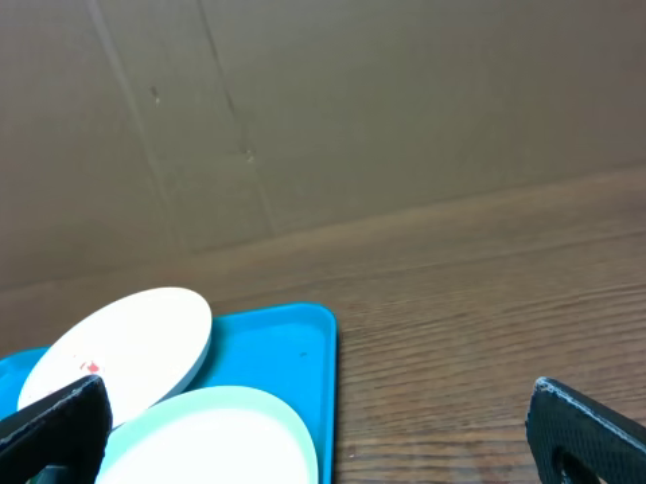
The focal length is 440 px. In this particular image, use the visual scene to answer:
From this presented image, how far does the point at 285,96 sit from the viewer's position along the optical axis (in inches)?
22.35

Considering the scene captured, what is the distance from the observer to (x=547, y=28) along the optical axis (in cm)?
51.3

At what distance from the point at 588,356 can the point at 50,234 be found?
736mm

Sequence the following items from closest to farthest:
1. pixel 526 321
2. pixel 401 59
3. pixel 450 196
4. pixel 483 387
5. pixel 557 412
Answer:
1. pixel 557 412
2. pixel 483 387
3. pixel 526 321
4. pixel 401 59
5. pixel 450 196

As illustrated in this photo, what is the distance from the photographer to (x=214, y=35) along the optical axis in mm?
542

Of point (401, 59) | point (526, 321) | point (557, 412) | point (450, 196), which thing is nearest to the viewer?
point (557, 412)

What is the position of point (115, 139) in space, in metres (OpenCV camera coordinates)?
(-0.294, -0.146, 0.610)

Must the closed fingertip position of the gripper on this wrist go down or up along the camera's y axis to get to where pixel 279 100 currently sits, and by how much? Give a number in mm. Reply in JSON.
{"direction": "up", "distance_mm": 221}

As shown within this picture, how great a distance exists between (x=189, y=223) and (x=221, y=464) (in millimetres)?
420

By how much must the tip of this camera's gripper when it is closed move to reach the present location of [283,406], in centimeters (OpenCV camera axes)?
(-2.8, 8.7, 22.6)

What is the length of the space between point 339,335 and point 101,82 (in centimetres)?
46.6

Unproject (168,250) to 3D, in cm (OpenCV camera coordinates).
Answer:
(-24.2, 1.4, 68.3)

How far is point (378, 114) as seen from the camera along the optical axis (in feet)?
1.867

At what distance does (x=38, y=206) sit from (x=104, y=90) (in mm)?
226

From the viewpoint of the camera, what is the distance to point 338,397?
1.131 feet

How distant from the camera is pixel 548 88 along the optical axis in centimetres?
54.0

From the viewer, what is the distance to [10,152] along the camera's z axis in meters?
0.632

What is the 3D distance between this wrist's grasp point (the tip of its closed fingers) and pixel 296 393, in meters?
0.275

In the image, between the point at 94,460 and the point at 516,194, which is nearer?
the point at 94,460

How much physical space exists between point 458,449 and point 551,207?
354 millimetres

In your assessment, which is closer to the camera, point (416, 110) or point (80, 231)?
point (416, 110)

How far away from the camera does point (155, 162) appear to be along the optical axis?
0.621m

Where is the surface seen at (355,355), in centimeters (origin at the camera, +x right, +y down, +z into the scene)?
(2.9, 9.9, 38.3)

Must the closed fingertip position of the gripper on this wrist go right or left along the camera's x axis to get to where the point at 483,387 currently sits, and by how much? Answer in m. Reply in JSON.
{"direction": "right", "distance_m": 0.118}

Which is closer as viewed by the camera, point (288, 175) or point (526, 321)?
point (526, 321)

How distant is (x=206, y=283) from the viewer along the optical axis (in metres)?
0.577

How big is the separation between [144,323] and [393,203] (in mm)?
359
